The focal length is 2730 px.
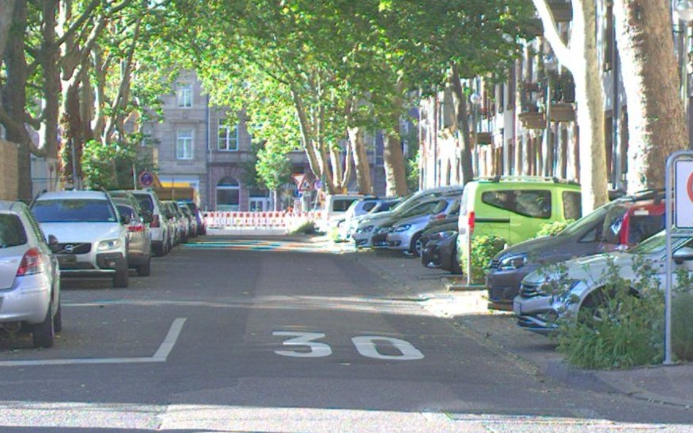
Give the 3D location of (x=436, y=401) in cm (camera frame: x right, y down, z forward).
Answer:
(70, 142, 2116)

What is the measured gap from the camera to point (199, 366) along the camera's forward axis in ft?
80.0

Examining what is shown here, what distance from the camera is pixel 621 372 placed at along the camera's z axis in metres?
23.0

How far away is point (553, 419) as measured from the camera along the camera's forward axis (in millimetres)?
19607

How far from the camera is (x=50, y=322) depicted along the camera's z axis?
91.9 feet

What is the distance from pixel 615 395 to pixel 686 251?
5734 millimetres

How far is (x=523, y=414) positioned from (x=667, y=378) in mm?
3012

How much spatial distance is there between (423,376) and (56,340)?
6063mm

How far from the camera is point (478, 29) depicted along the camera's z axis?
66.6 meters

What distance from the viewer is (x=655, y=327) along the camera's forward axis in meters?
24.0

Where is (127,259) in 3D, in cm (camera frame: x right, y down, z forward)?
(-350, 68, 4373)

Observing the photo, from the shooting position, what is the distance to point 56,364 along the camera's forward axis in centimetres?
2485

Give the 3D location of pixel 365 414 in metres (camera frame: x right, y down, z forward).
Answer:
(0.13, 1.43, 19.82)

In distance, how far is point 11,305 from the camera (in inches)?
1078

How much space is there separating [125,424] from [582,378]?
6.21 metres

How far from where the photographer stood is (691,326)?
23124 millimetres
